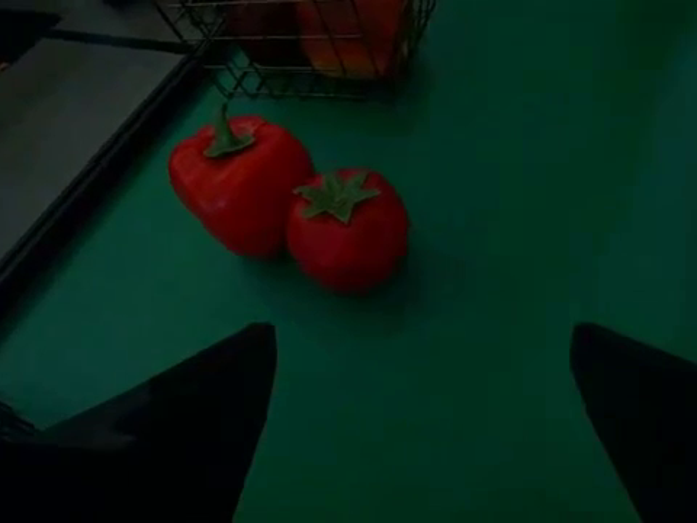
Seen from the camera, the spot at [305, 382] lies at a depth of 25.6 cm.
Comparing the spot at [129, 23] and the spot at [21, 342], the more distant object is the spot at [129, 23].
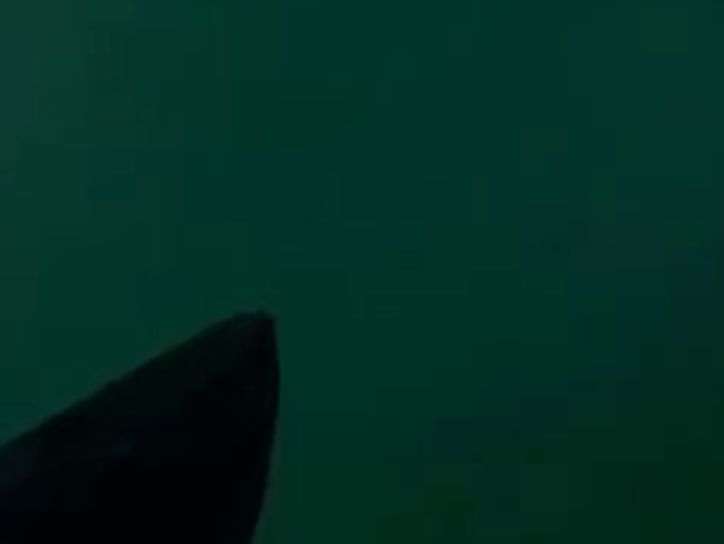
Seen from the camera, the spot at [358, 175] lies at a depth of 20.6 cm.
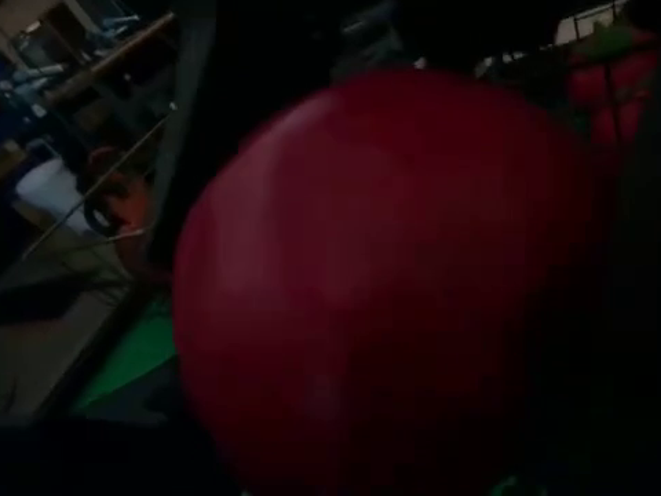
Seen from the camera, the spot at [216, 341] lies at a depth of 6.7 cm.
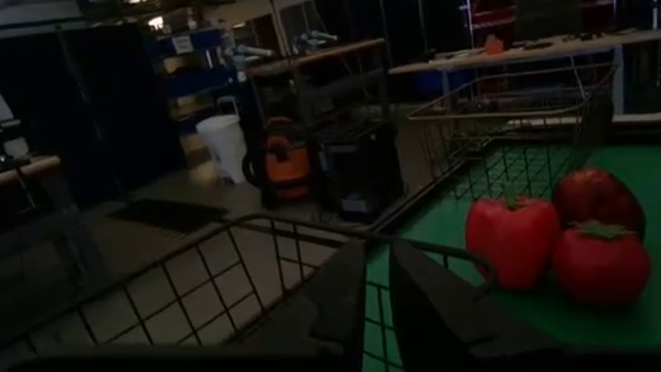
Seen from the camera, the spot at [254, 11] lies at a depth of 490.6 cm.
